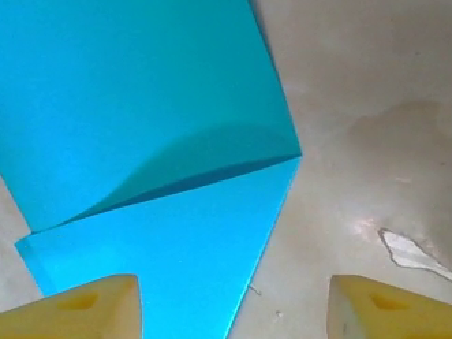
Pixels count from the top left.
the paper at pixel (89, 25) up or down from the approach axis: up
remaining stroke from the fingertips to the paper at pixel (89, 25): 6 centimetres
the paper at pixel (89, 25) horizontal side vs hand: left
